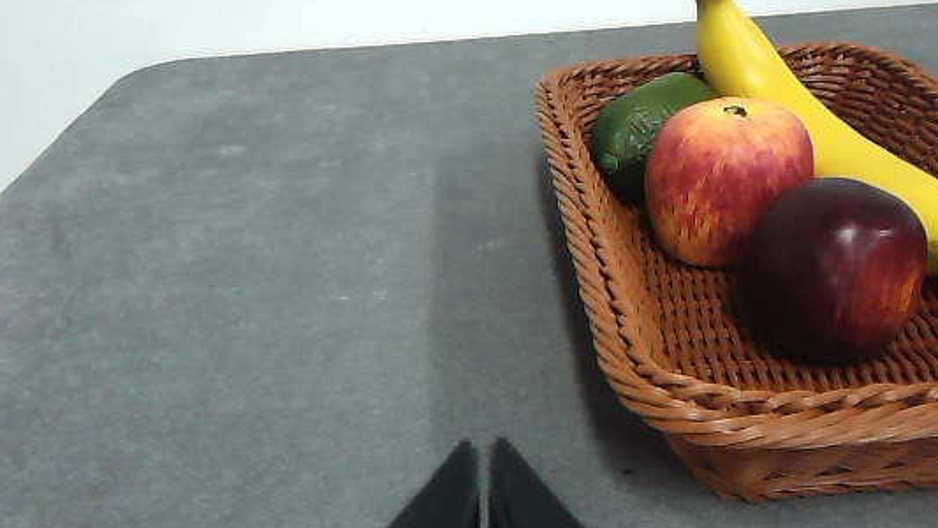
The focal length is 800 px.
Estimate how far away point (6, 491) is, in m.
0.281
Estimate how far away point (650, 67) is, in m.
0.441
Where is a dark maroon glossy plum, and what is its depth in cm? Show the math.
Pixel: (833, 268)
Opposite edges: (801, 361), (860, 182)
Span in the image = √((860 - 801)² + (361 - 182)²) = 188 px
Physical span ≈ 6.7 cm
Distance = focal length × physical span / span in the image = 800 × 6.7 / 188 = 28.5 cm
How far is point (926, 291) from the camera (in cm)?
33.0
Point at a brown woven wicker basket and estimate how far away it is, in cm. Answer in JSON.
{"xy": [734, 423], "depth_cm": 21.0}
